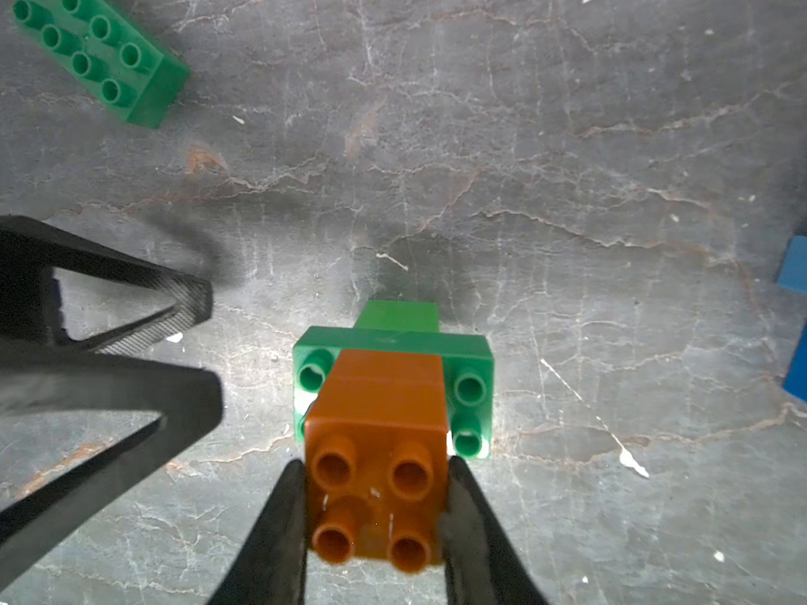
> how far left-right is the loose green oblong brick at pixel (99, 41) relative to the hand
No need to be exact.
left by 11 cm
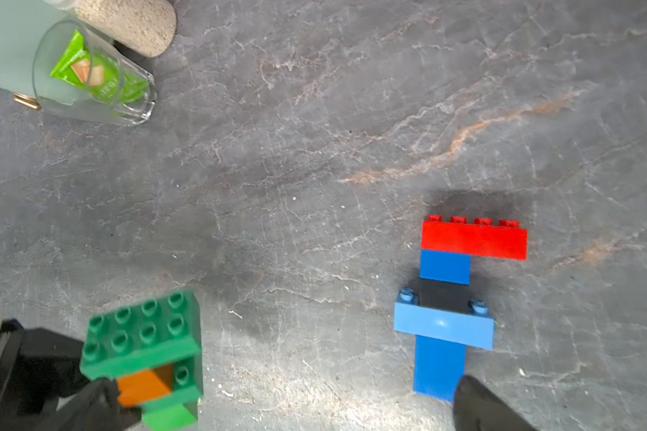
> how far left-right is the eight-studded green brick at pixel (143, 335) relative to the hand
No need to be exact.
left by 8 cm
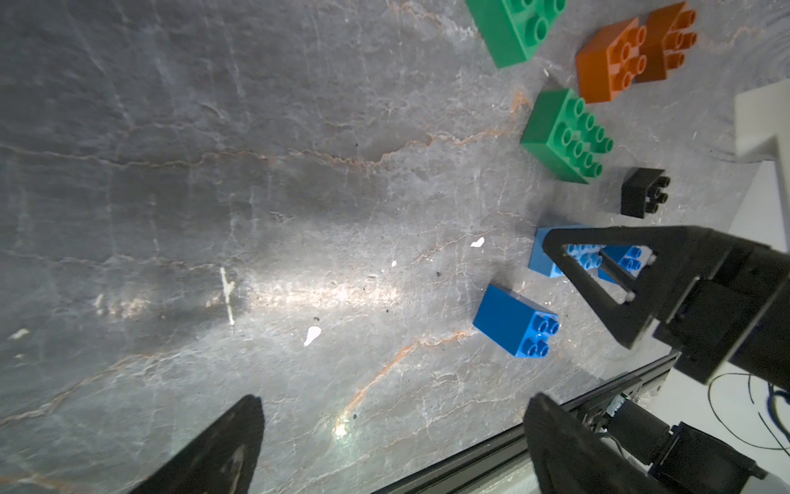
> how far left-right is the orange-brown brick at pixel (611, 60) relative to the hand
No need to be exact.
right by 13 cm
